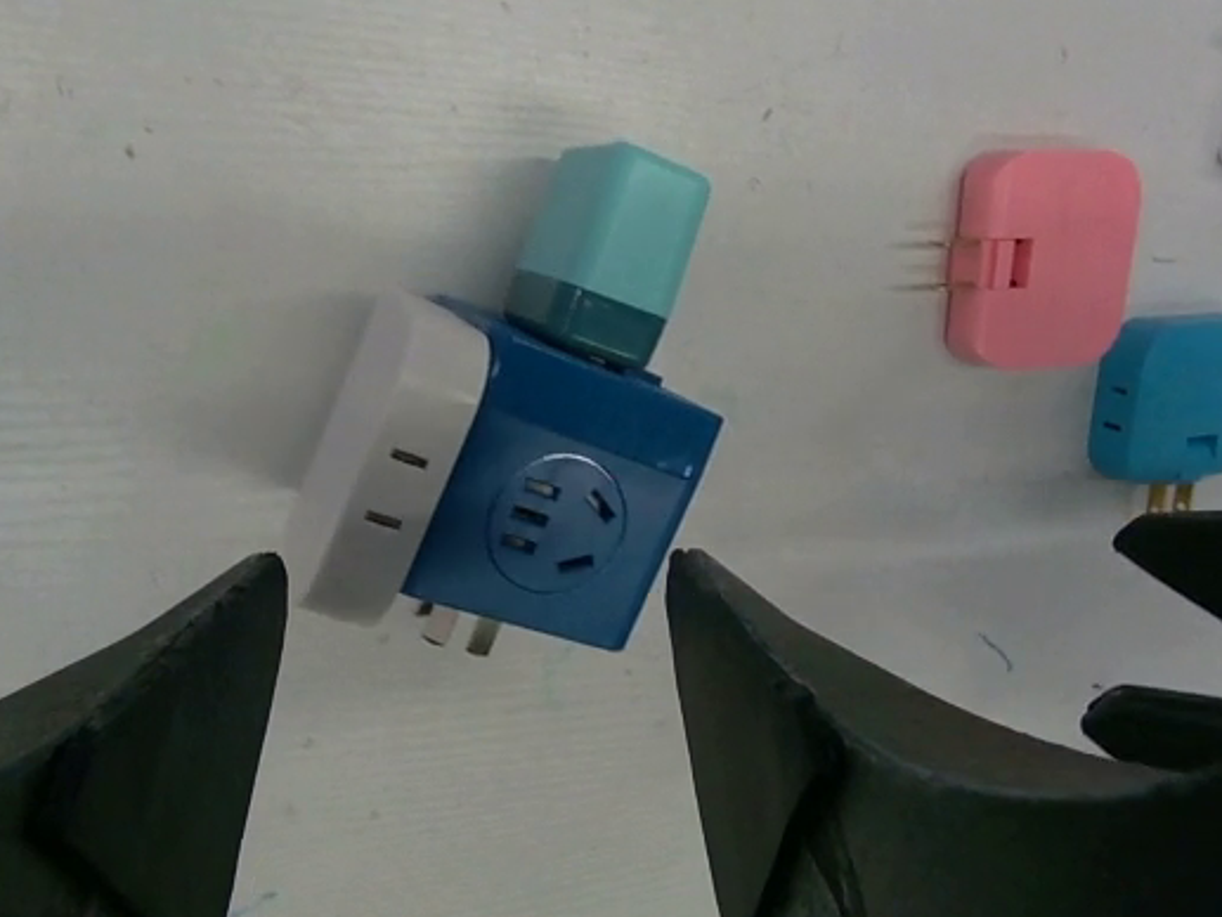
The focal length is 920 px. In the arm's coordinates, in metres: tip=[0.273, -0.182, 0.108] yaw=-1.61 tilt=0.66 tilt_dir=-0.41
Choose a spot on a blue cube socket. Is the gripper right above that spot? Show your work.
Blue cube socket: at (575, 488)
Going straight down, the gripper lands at: (444, 508)
Error right in the image ≈ 0.030 m
Error up in the image ≈ -0.002 m
Image right, in the arm's axes = (cos(yaw), sin(yaw)) = (cos(-1.61), sin(-1.61)) = (-0.039, -0.999)
Image up, in the arm's axes = (-sin(yaw), cos(yaw)) = (0.999, -0.039)
Move = error right × image right + error up × image up = 0.030 × (-0.039, -0.999) + (-0.002) × (0.999, -0.039) = (-0.003, -0.030) m
Target = tip + move = (0.273, -0.182) + (-0.003, -0.030) = (0.270, -0.212) m
Distance to move = √((-0.003)² + (-0.030)²) = 0.030 m
Lined up (within 0.02 m)? 0.030 ≥ 0.02, so no
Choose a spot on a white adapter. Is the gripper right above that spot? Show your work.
White adapter: at (379, 457)
Going straight down, the gripper lands at: (444, 508)
Error right in the image ≈ -0.012 m
Error up in the image ≈ 0.011 m
Image right, in the arm's axes = (cos(yaw), sin(yaw)) = (cos(-1.61), sin(-1.61)) = (-0.039, -0.999)
Image up, in the arm's axes = (-sin(yaw), cos(yaw)) = (0.999, -0.039)
Move = error right × image right + error up × image up = -0.012 × (-0.039, -0.999) + 0.011 × (0.999, -0.039) = (0.011, 0.012) m
Target = tip + move = (0.273, -0.182) + (0.011, 0.012) = (0.284, -0.170) m
Distance to move = √(0.011² + 0.012²) = 0.016 m
Lined up (within 0.02 m)? 0.016 < 0.02, so yes
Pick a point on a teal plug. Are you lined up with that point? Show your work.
Teal plug: at (615, 244)
Going straight down, the gripper lands at: (444, 508)
Error right in the image ≈ 0.041 m
Error up in the image ≈ 0.048 m
Image right, in the arm's axes = (cos(yaw), sin(yaw)) = (cos(-1.61), sin(-1.61)) = (-0.039, -0.999)
Image up, in the arm's axes = (-sin(yaw), cos(yaw)) = (0.999, -0.039)
Move = error right × image right + error up × image up = 0.041 × (-0.039, -0.999) + 0.048 × (0.999, -0.039) = (0.046, -0.043) m
Target = tip + move = (0.273, -0.182) + (0.046, -0.043) = (0.319, -0.225) m
Distance to move = √(0.046² + (-0.043)²) = 0.063 m
Lined up (within 0.02 m)? 0.063 ≥ 0.02, so no
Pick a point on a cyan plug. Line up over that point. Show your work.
Cyan plug: at (1178, 395)
Going straight down, the gripper lands at: (444, 508)
Error right in the image ≈ 0.255 m
Error up in the image ≈ -0.003 m
Image right, in the arm's axes = (cos(yaw), sin(yaw)) = (cos(-1.61), sin(-1.61)) = (-0.039, -0.999)
Image up, in the arm's axes = (-sin(yaw), cos(yaw)) = (0.999, -0.039)
Move = error right × image right + error up × image up = 0.255 × (-0.039, -0.999) + (-0.003) × (0.999, -0.039) = (-0.013, -0.255) m
Target = tip + move = (0.273, -0.182) + (-0.013, -0.255) = (0.260, -0.437) m
Distance to move = √((-0.013)² + (-0.255)²) = 0.255 m
Lined up already (within 0.02 m)? 0.255 ≥ 0.02, so no
